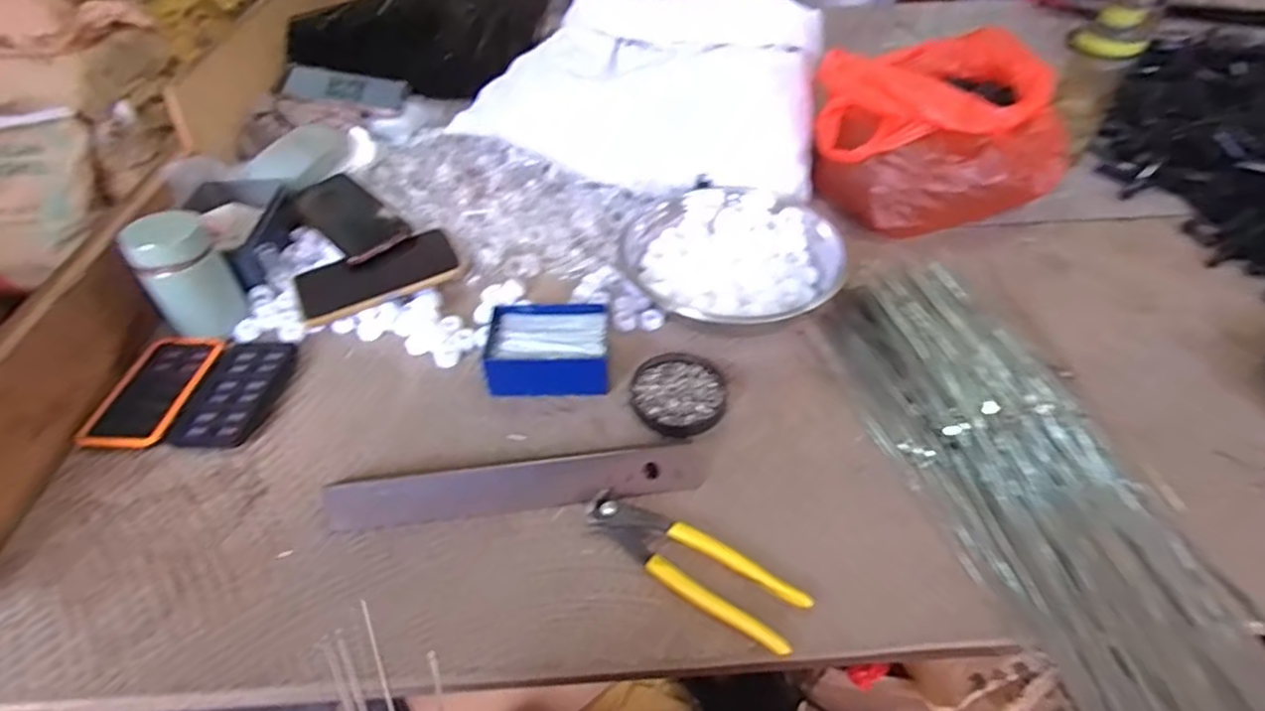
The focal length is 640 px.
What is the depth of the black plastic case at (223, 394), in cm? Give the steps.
Edge pixels: (277, 341), (197, 448)
Physical span parallel to the image plane ≈ 12.1 cm
Span in pixels = √((277 - 197)² + (448 - 341)²) = 134 px
Depth = focal length · physical span / span in pixels = 640 · 12.1 / 134 = 57.8 cm
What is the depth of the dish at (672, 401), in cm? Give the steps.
Edge pixels: (628, 394), (728, 394)
Physical span parallel to the image plane ≈ 9.0 cm
Span in pixels = 728 - 628 = 100 px
Depth = focal length · physical span / span in pixels = 640 · 9.0 / 100 = 57.6 cm
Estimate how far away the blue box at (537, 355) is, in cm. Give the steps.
Edge pixels: (481, 355), (608, 355)
Physical span parallel to the image plane ≈ 11.7 cm
Span in pixels = 608 - 481 = 127 px
Depth = focal length · physical span / span in pixels = 640 · 11.7 / 127 = 59.0 cm
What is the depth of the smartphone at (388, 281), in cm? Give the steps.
Edge pixels: (298, 303), (455, 250)
Physical span parallel to the image plane ≈ 17.3 cm
Span in pixels = √((455 - 298)² + (303 - 250)²) = 166 px
Depth = focal length · physical span / span in pixels = 640 · 17.3 / 166 = 66.7 cm
